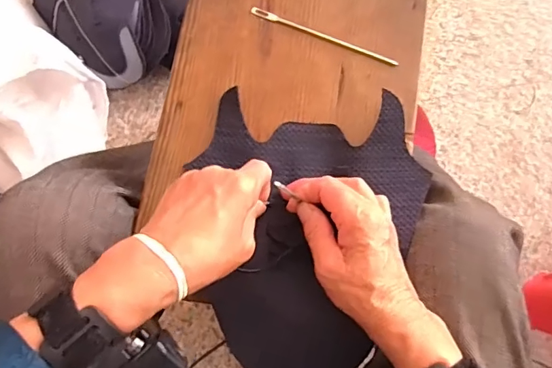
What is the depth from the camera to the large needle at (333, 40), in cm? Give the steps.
Opposite edges: (250, 9), (397, 66)
True span across the view ≈ 14.8 cm
Span in the image = sqrt((397 - 250)^2 + (66 - 9)^2) = 158 px
Focal length ≈ 460 px
Depth = focal length * true span / span in the image = 460 * 14.8 / 158 = 43.1 cm
